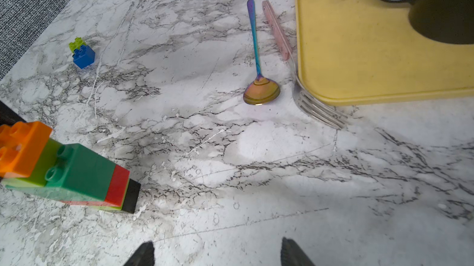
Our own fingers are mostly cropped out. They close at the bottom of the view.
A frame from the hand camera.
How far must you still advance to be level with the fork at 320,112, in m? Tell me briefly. 0.121 m along the approach axis.
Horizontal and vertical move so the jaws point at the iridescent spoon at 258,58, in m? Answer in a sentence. Correction is 0.052 m right and 0.059 m up.
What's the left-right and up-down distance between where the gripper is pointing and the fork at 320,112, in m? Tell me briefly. Just 0.098 m right and 0.024 m up.
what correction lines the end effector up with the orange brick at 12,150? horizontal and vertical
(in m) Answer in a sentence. Adjust 0.121 m left and 0.030 m up.
